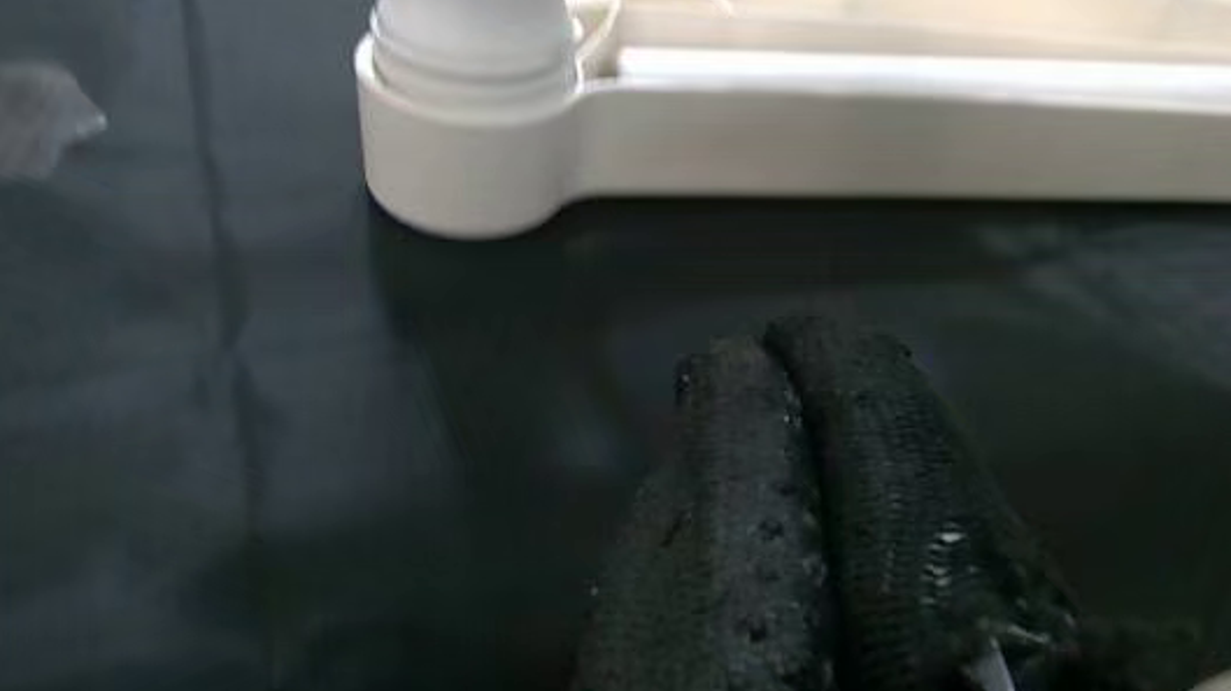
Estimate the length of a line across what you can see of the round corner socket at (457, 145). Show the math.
True size ≈ 5.2 cm
Edge pixels: (362, 128), (573, 167)
Size in the image = √((573 − 362)² + (167 − 128)²) = 215 px
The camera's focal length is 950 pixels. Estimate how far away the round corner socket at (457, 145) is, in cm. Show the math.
Distance = focal length × true size / size in the image = 950 × 5.2 / 215 = 23.0 cm
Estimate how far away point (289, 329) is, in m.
0.207
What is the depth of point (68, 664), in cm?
15.0
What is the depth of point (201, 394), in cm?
18.9
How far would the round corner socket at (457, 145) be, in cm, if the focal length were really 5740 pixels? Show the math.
Distance = focal length × true size / size in the image = 5740 × 5.2 / 215 = 138.8 cm
